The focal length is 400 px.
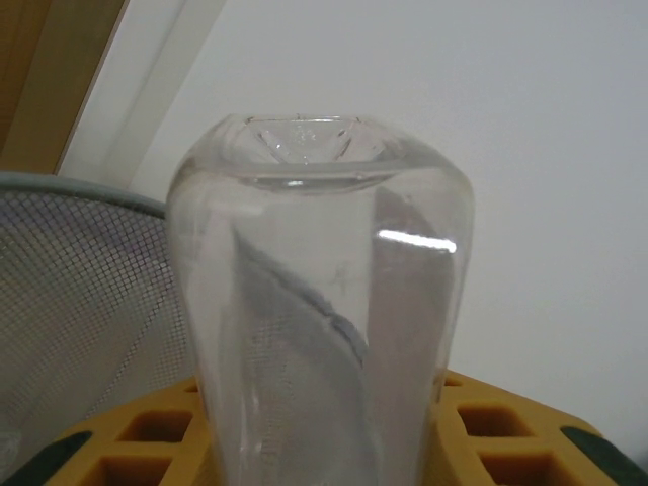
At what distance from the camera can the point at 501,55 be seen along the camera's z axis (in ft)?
1.121

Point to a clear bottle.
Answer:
[318,304]

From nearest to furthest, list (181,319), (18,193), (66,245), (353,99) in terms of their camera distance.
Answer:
(18,193) → (66,245) → (181,319) → (353,99)

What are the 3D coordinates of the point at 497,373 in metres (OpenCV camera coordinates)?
(0.253, 0.189, 0.558)

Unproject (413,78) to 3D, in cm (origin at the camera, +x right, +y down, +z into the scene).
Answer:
(8.4, -14.5, 35.1)

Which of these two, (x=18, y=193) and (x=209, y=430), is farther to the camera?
(x=18, y=193)

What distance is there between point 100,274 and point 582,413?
716 mm

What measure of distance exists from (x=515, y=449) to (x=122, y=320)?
0.662 ft

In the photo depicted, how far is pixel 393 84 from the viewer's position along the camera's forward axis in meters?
0.354

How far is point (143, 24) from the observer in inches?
12.87

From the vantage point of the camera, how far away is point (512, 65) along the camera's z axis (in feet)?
1.136

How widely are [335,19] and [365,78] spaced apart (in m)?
0.054

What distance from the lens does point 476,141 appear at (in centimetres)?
38.2

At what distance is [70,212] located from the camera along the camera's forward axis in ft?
0.536

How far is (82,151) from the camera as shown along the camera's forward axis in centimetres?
38.4

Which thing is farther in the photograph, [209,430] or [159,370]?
[159,370]

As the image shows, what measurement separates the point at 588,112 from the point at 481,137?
0.332 ft

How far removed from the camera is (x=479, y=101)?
0.362 m
